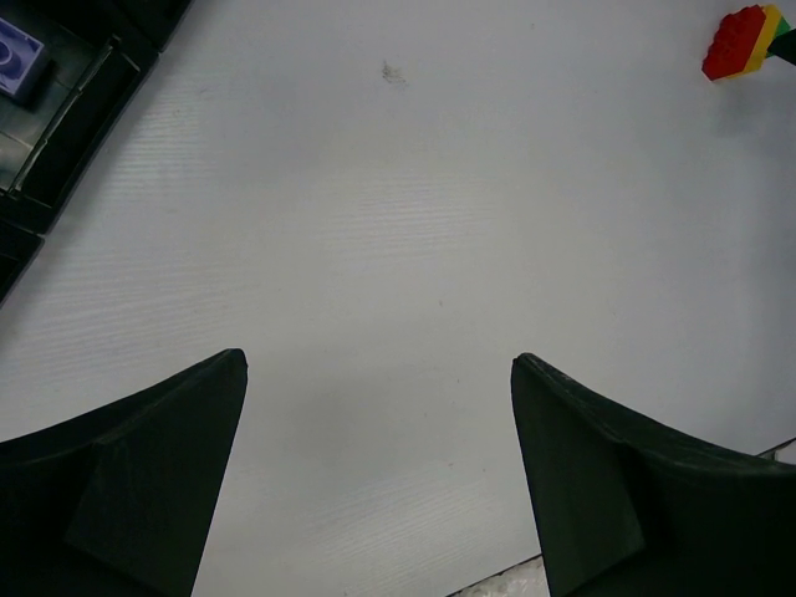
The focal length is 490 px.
Input: The black tray at pixel column 75, row 118 sideways from the fingers: how far?
[A] right 162 millimetres
[B] left 162 millimetres
Output: [B]
Input: How far is the black tray at pixel column 75, row 118 beyond where the jaws currently end, along the gripper axis?
[A] 56 millimetres
[B] 154 millimetres
[C] 255 millimetres
[D] 92 millimetres
Output: [B]
